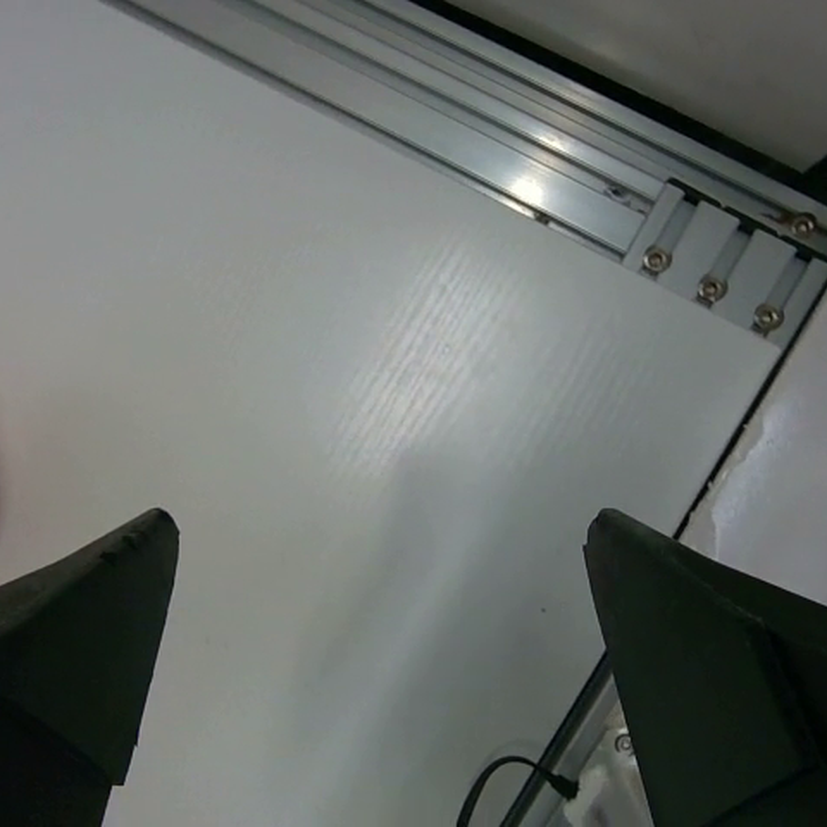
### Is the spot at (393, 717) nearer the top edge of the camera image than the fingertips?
no

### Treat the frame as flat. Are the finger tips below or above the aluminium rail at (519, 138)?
below

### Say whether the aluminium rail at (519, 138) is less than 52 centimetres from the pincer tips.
yes

